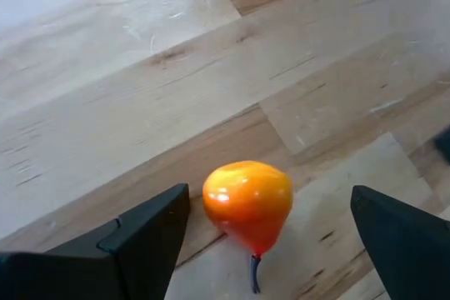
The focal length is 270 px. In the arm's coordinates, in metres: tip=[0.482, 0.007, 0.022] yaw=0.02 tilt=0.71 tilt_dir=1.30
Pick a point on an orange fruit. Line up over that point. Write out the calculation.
Orange fruit: pixel (248, 202)
Going straight down, the gripper lands at: (269, 199)
Gap right in the image ≈ -0.014 m
Gap up in the image ≈ -0.005 m
Image right, in the arm's axes = (cos(yaw), sin(yaw)) = (cos(0.02), sin(0.02)) = (1.000, 0.020)
Image up, in the arm's axes = (-sin(yaw), cos(yaw)) = (-0.020, 1.000)
Move = gap right · image right + gap up · image up = -0.014 · (1.000, 0.020) + (-0.005) · (-0.020, 1.000) = (-0.014, -0.005) m
New position = tip + move = (0.482, 0.007) + (-0.014, -0.005) = (0.468, 0.002) m
Length of the move = √((-0.014)² + (-0.005)²) = 0.015 m
Lined up to begin with (within 0.02 m)? 0.015 < 0.02, so yes
